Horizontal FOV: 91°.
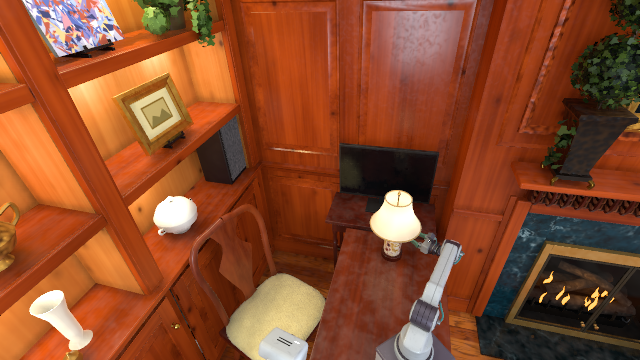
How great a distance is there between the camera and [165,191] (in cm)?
177.0

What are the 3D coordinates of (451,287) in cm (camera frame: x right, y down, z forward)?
(87.9, 71.9, 209.3)

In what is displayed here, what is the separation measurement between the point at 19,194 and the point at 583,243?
2.494 metres

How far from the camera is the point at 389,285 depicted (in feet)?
4.912

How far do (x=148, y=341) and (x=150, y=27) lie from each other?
1.299 meters

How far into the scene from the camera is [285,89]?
1854mm

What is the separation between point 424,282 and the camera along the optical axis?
4.931 feet

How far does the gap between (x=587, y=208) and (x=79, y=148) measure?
2.079 metres

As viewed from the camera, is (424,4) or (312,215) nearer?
(424,4)

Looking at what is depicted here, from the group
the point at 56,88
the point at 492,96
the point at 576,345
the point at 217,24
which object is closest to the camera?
the point at 56,88

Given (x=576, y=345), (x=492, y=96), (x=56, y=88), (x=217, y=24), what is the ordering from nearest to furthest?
1. (x=56, y=88)
2. (x=492, y=96)
3. (x=217, y=24)
4. (x=576, y=345)

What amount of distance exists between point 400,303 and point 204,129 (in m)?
1.275

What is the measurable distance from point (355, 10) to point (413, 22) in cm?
28.6

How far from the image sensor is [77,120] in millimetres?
951

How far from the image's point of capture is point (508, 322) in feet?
6.830

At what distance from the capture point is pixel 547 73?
1.255m

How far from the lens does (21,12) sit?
78.5cm

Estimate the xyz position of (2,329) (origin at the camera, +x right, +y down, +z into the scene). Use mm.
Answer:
(-1097, 517, 1082)

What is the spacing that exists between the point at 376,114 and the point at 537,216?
3.261ft

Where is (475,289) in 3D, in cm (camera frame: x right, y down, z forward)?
(100.4, 70.7, 202.0)

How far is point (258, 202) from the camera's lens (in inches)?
88.57

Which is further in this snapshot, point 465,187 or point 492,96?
point 465,187
